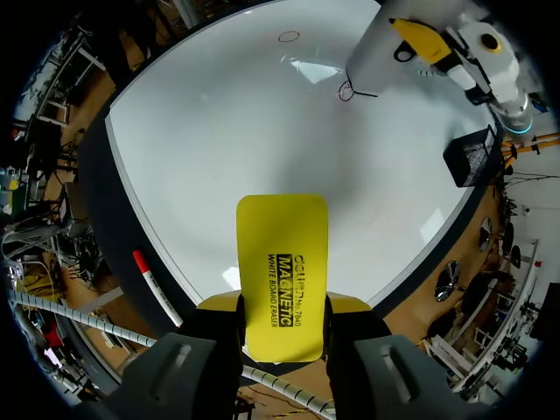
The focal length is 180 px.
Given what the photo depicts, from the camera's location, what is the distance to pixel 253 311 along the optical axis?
8.8cm

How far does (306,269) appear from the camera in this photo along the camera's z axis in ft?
0.293

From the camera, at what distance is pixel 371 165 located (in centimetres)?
21.7

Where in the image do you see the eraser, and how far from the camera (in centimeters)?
(282,272), 8.9 centimeters

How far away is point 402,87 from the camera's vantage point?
8.25 inches

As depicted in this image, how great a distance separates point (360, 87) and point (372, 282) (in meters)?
0.283

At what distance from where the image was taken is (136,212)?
21.5cm

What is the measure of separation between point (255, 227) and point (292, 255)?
2.3 centimetres

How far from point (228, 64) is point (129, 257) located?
353 mm

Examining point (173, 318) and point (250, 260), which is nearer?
point (250, 260)

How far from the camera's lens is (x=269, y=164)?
0.706 ft

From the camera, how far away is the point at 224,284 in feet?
0.725

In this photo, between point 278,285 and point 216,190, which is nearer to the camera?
point 278,285

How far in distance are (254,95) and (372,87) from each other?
0.179 m

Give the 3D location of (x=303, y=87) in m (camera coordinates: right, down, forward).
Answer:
(0.026, -0.174, 0.210)

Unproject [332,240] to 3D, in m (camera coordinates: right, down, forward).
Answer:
(0.060, 0.032, 0.221)

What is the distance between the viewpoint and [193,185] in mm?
215
